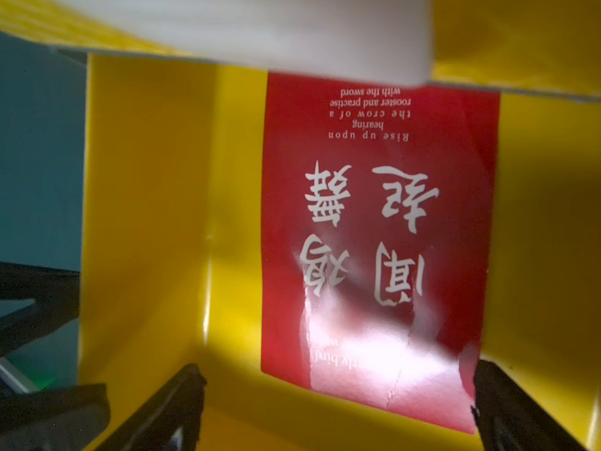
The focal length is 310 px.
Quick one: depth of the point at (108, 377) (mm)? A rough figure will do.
123
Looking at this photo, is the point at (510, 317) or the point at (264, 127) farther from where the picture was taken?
point at (264, 127)
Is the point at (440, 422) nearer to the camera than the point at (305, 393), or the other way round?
point at (440, 422)
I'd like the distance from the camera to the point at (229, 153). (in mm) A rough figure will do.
147
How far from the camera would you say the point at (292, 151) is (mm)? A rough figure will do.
135
